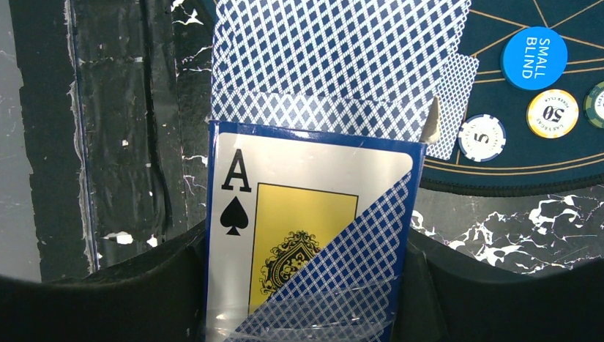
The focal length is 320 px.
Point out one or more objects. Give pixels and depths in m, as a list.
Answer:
- blue small blind disc (545, 58): 0.253 m
- box (302, 236): 0.098 m

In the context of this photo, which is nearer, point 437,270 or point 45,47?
point 437,270

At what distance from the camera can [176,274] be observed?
0.270 feet

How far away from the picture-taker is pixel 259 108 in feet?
0.313

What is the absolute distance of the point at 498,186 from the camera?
0.887ft

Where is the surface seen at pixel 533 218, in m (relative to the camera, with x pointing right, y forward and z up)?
(0.203, 0.273, -0.042)

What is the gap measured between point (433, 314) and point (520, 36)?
0.893 ft

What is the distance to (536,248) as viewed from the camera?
10.84 inches

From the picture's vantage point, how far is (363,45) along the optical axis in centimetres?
9.1

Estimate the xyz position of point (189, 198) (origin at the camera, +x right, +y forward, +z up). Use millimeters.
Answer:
(-104, 295, -25)

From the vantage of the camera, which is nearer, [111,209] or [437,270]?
[437,270]

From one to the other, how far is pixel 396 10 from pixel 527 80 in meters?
0.230

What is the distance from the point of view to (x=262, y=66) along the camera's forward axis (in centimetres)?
9.5

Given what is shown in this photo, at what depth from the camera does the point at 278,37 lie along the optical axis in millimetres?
94

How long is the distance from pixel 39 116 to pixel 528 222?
0.455m

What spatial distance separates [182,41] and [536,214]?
0.347m

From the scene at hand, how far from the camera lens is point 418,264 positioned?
3.36 inches

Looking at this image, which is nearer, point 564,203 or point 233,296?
point 233,296
